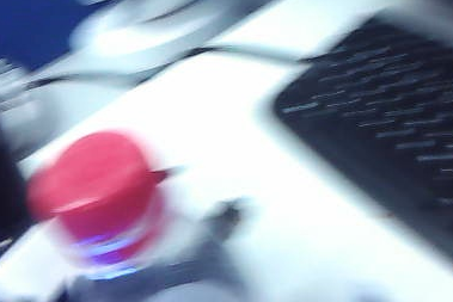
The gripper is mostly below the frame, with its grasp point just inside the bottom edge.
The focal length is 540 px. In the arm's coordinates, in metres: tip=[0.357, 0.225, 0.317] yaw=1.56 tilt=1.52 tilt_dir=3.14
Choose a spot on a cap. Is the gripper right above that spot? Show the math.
Cap: pixel (95, 185)
Going straight down, the gripper lands: below the image
Gap right in the image ≈ -0.034 m
Gap up in the image ≈ 0.044 m
Image right, in the arm's axes = (cos(yaw), sin(yaw)) = (cos(1.56), sin(1.56)) = (0.011, 1.000)
Image up, in the arm's axes = (-sin(yaw), cos(yaw)) = (-1.000, 0.011)
Move = gap right * image right + gap up * image up = -0.034 * (0.011, 1.000) + 0.044 * (-1.000, 0.011) = (-0.044, -0.034) m
New position = tip + move = (0.357, 0.225) + (-0.044, -0.034) = (0.313, 0.191) m
Distance to move = sqrt((-0.044)^2 + (-0.034)^2) = 0.056 m
Lined up (within 0.02 m)? 0.056 >= 0.02, so no
